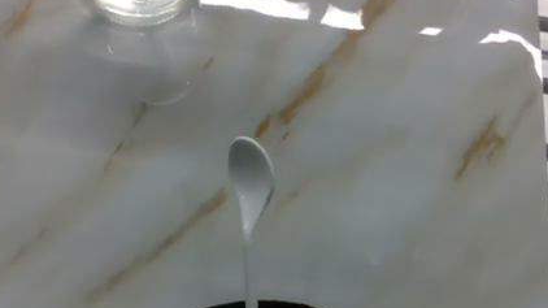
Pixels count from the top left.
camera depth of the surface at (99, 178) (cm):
29
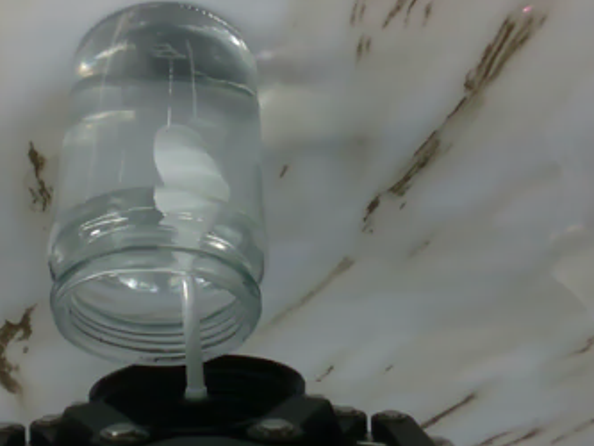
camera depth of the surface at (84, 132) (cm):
24
